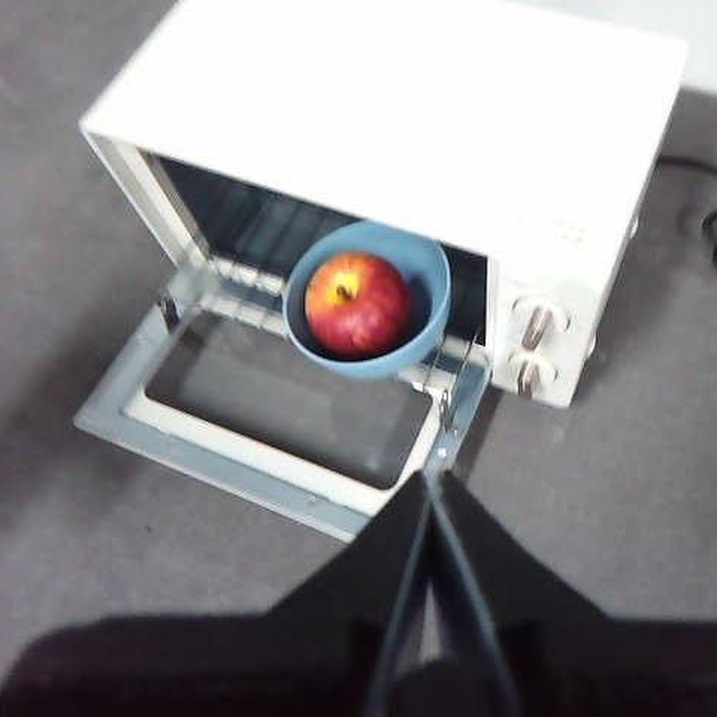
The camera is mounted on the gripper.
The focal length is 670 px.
gripper aperture needed for the apple (millimeters)?
Answer: About 71mm
I need the actual distance from the apple at 357,295 to the blue bowl at 417,257, not the on-screen one. Measure in millimeters.
Answer: About 60mm
